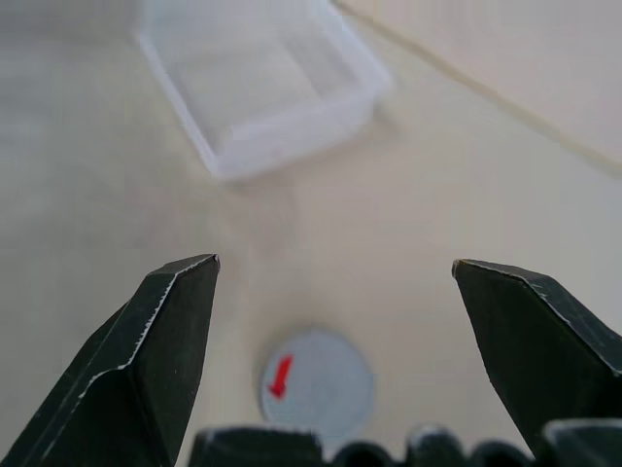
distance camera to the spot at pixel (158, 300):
7 centimeters.
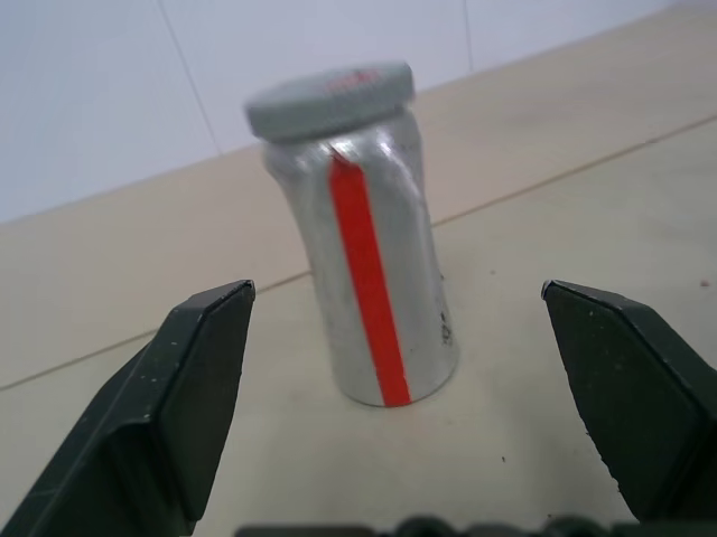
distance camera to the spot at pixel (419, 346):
16 centimeters.
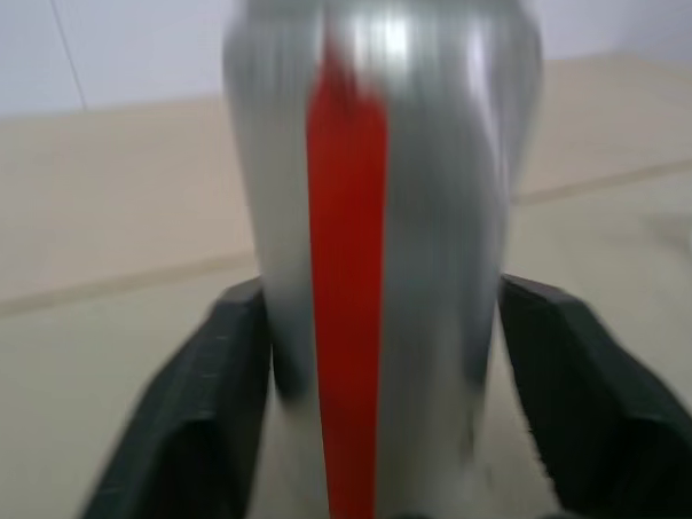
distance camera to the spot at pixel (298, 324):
7 centimeters.
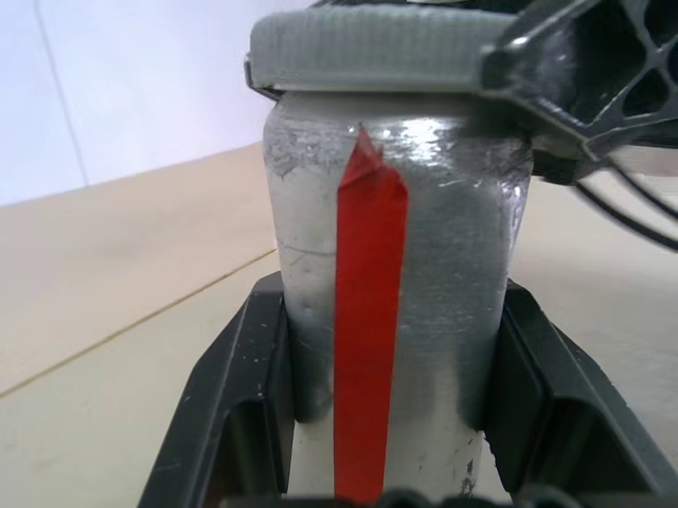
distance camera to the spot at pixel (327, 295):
7 centimeters.
